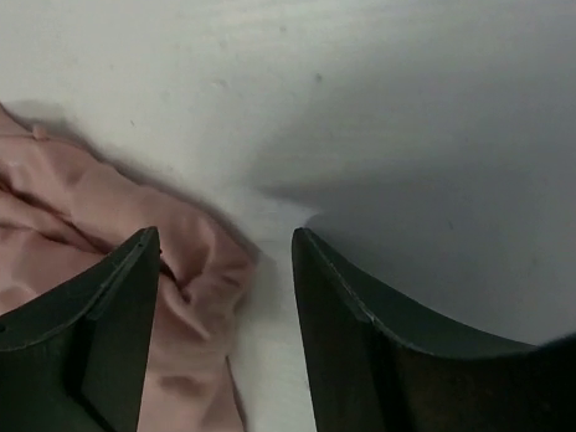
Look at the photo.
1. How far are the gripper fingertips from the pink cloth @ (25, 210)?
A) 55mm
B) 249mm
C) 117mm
C
